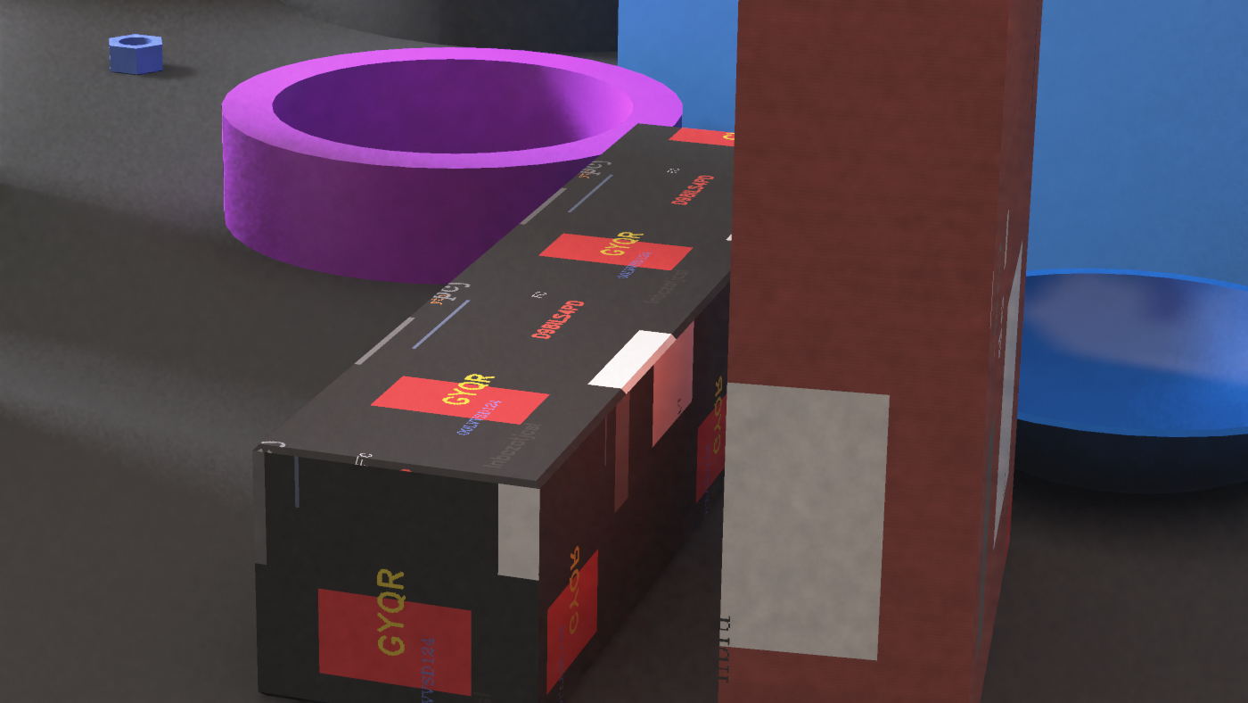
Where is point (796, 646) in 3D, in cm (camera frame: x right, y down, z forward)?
(2.3, 4.0, 43.1)

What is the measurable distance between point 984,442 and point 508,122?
12.26 inches

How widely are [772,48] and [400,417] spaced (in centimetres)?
8.8

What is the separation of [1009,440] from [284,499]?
0.114 m

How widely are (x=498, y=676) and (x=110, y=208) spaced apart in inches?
10.40

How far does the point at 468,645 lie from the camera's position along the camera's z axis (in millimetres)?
446

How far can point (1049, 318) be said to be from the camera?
1.922 ft

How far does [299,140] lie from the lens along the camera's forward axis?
0.646 m

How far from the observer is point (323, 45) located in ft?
2.683

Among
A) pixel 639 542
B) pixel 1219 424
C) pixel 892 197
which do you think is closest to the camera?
pixel 892 197

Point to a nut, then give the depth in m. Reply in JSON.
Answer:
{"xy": [135, 54], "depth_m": 0.785}

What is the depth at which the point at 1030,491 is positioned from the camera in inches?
21.21

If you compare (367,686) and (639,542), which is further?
(639,542)

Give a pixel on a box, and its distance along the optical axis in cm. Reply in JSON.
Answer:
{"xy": [510, 450], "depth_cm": 44.6}

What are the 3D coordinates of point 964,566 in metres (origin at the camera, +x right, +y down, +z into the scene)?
(0.045, 0.028, 0.422)

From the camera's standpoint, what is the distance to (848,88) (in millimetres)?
404

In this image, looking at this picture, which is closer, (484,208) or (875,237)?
(875,237)

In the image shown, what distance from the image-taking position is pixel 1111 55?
62.1 cm

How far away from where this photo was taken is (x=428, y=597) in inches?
17.54
